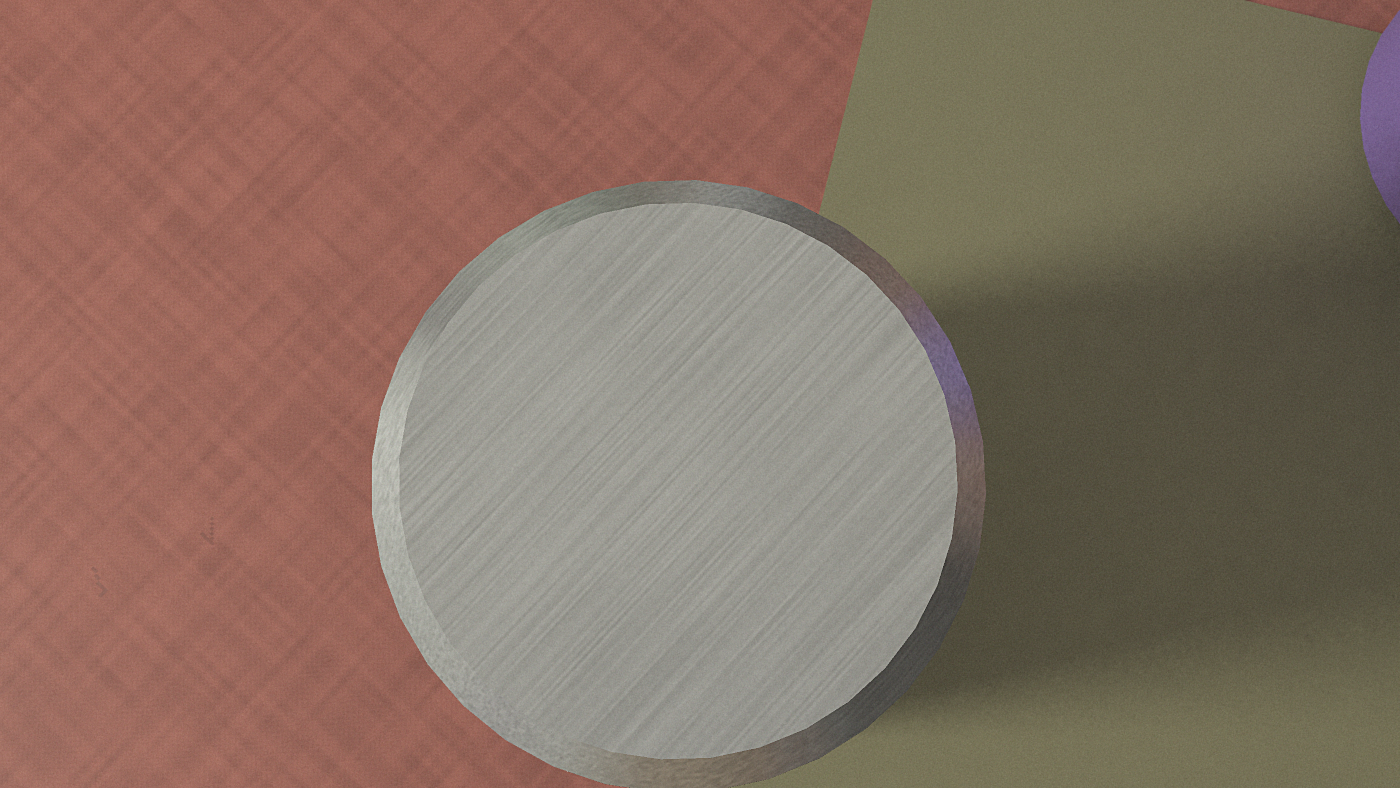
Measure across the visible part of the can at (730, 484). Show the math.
Physical span ~ 7.3 cm
Endpoints: (372, 484), (984, 484)
Apparent span = 984 - 372 = 612 px
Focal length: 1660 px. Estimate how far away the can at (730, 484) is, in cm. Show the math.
Depth = focal length * physical span / apparent span = 1660 * 7.3 / 612 = 19.8 cm
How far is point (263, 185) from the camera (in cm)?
31.6
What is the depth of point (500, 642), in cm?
19.3
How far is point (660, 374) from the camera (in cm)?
19.8
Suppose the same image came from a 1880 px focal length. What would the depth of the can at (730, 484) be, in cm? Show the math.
Depth = focal length * physical span / apparent span = 1880 * 7.3 / 612 = 22.4 cm
